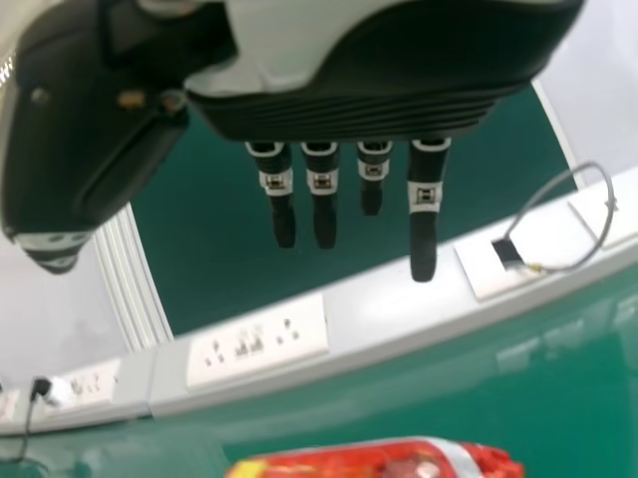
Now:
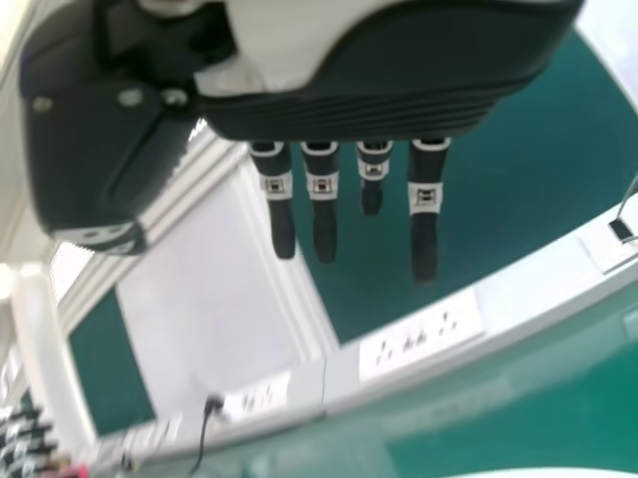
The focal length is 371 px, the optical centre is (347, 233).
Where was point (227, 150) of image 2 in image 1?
hidden
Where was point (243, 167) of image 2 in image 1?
hidden
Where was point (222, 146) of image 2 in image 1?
hidden
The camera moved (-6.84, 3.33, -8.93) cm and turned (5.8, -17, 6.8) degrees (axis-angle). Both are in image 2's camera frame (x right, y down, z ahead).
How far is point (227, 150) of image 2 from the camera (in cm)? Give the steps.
Same point in image 1: hidden, so can't triangulate
Depth by eye ≈ 84.5 cm
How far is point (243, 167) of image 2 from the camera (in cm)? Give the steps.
Same point in image 1: hidden, so can't triangulate
Depth by eye ≈ 85.7 cm
